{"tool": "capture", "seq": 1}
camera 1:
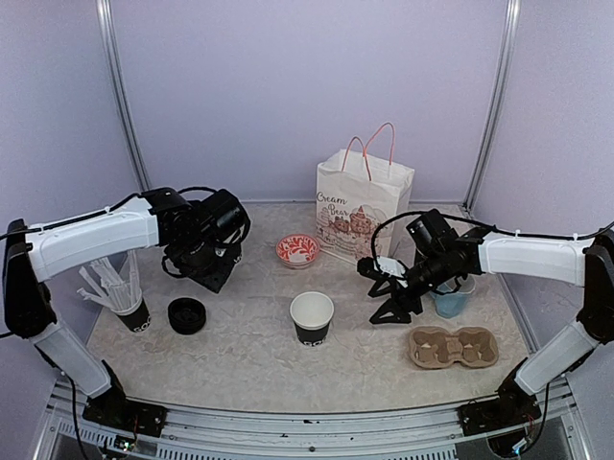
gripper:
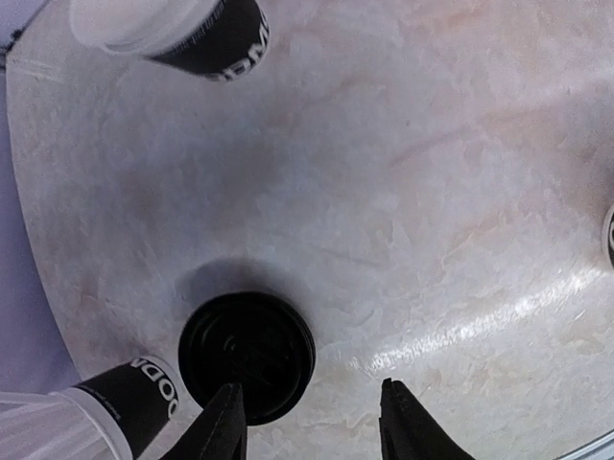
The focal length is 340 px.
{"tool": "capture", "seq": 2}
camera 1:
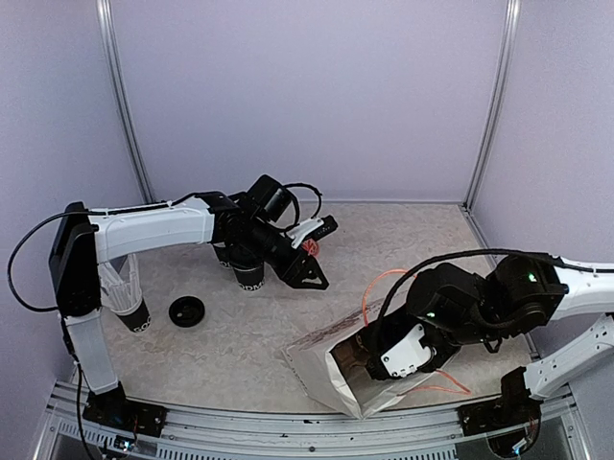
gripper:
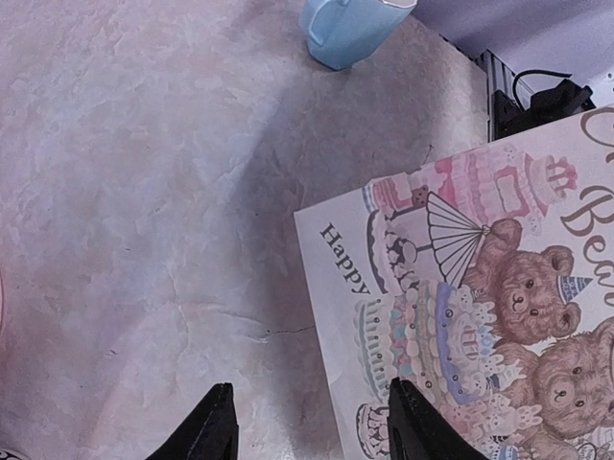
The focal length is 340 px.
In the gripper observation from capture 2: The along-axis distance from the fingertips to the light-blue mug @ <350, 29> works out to 0.262 m.
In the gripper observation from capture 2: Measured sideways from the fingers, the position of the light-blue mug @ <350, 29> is 0.039 m to the right.
